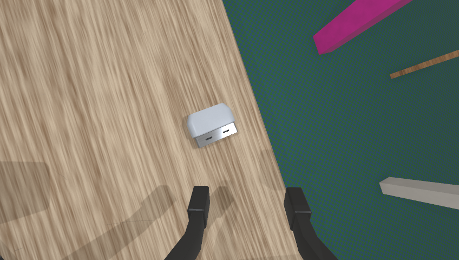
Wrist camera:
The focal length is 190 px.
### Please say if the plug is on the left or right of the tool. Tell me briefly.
Left, no doubt.

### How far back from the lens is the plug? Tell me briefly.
Looks like 0.145 m.

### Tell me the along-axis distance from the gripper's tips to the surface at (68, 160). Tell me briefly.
0.020 m from the fingertips.

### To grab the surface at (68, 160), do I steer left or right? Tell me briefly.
left

